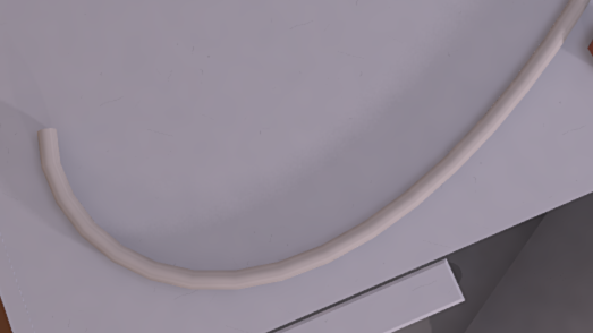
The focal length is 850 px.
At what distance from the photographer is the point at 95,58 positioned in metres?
0.277

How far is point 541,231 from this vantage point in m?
0.542

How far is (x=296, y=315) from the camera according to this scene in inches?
10.35

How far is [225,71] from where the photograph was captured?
0.906 feet

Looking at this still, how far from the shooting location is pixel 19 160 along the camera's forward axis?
0.891 feet

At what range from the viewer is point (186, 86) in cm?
27.5

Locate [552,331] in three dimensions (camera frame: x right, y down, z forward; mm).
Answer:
(112, 72, 372)

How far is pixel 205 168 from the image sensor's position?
0.271 m

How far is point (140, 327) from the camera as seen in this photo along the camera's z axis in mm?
263

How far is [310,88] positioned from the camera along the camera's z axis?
275 mm
